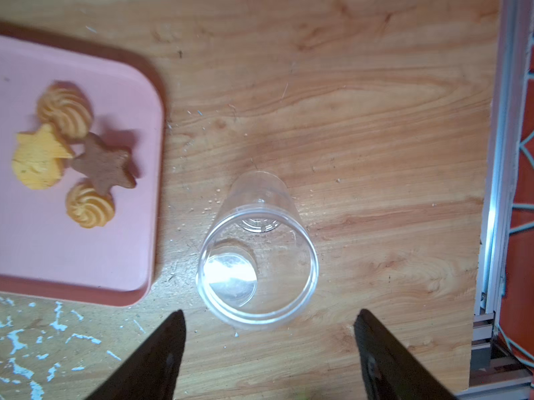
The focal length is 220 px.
[request] Are the gripper and the emptied jar @ 259,249 aligned to within 44 millimetres?
[reply] no
[request] tcp to the emptied jar @ 259,249 along the approach axis, how far
(Unit: millimeters) Leave out the unit.
[reply] 126
[request] Robot, how far forward along the approach axis is the pink tray @ 27,259 from your fingertips in millimeters? Leave out the unit.
[reply] 112
[request] Should the TCP slide left or right to align with the pink tray @ 27,259?
[reply] left
